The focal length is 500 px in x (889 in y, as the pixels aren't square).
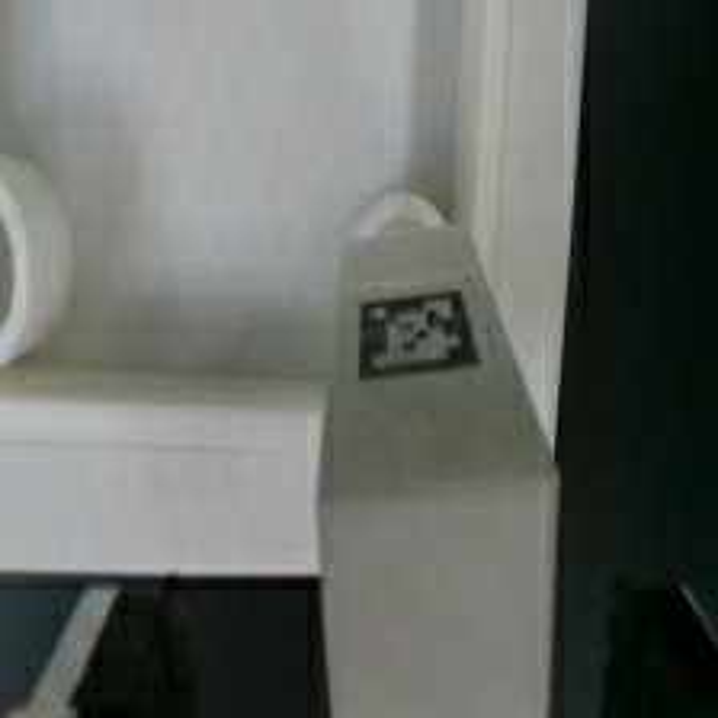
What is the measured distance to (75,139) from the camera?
0.154 m

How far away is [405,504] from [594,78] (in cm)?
13.9

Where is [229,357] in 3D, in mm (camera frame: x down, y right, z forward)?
(1, -44, 165)

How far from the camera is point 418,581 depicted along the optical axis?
0.219 feet

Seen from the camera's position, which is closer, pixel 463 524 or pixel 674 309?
pixel 463 524

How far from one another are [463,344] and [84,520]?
0.366 feet

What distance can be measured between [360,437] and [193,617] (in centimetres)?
12.4

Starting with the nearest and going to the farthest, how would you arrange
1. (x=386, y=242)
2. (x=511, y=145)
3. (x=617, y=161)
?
(x=386, y=242)
(x=511, y=145)
(x=617, y=161)

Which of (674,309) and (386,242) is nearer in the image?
(386,242)

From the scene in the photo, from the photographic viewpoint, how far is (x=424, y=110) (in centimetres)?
16.3

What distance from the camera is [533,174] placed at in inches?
5.58

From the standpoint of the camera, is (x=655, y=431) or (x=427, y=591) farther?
(x=655, y=431)

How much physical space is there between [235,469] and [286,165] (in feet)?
0.185

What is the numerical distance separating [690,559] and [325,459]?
179mm

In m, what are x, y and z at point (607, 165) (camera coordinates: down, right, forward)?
(-0.036, 0.082, 0.171)

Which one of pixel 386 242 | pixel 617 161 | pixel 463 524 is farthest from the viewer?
pixel 617 161

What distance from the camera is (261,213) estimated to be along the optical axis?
16.2 centimetres

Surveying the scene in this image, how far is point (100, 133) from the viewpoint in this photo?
155mm

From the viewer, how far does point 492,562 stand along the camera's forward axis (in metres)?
0.066

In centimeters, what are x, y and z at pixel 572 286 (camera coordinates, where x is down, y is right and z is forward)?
(-1.3, 7.2, 17.5)

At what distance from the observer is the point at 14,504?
0.138 meters

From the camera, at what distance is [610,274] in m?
0.176

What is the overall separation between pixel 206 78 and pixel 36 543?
3.50 inches
